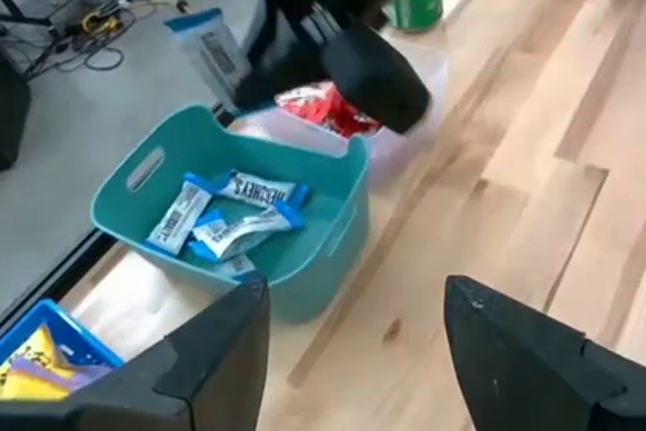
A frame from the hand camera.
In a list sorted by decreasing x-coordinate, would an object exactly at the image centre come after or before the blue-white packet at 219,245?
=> Before
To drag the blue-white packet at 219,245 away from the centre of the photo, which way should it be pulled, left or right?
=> Left
